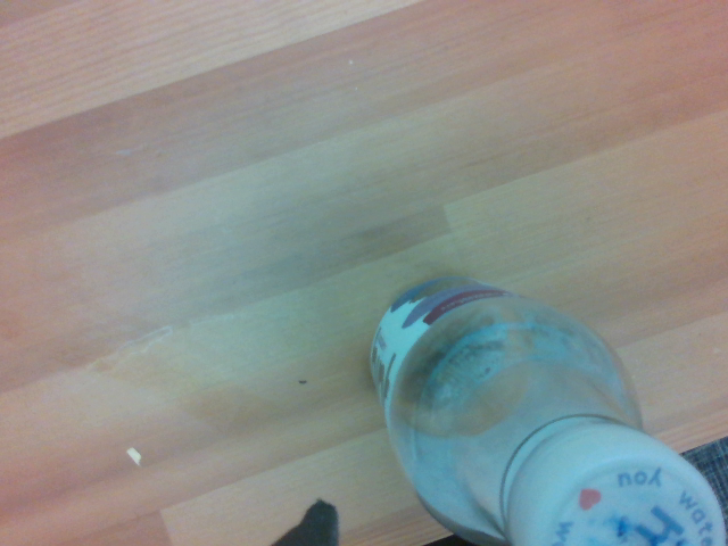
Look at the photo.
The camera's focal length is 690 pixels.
Tell me the distance from the viewpoint to the point at (341, 24). [cm]
29.9
Give the depth of the point at (395, 408) relative to the camera. [cm]
19.1
please estimate depth for the point at (85, 232)
[cm]
29.3
what is distance of the point at (223, 297) to the camera
[cm]
29.7
distance from camera to the point at (512, 320)? [cm]
18.3
What distance separates the point at (654, 203) from the camera? [cm]
31.1
What is the distance between the camera and the point at (638, 458)? [cm]
12.2
